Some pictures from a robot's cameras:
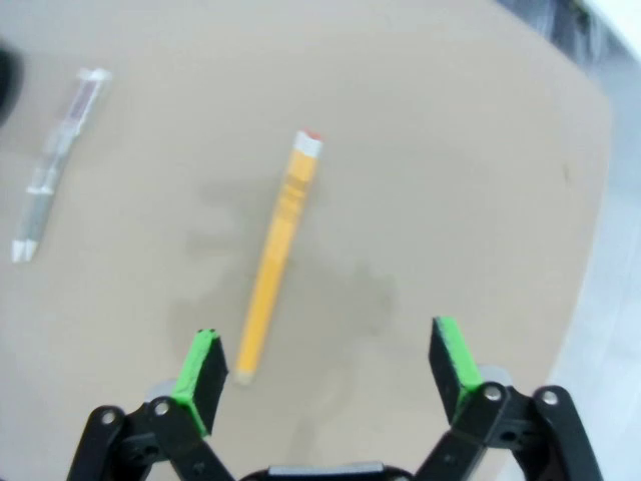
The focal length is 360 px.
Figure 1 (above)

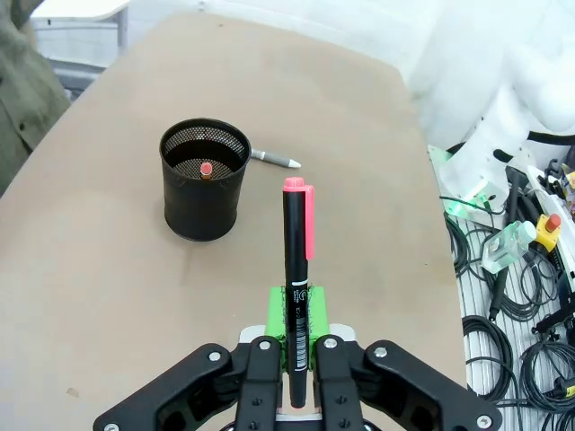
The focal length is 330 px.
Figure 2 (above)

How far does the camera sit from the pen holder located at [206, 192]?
26.8 centimetres.

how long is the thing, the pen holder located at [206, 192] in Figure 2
12.1 centimetres.

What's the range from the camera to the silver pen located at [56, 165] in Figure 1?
19.7 centimetres.

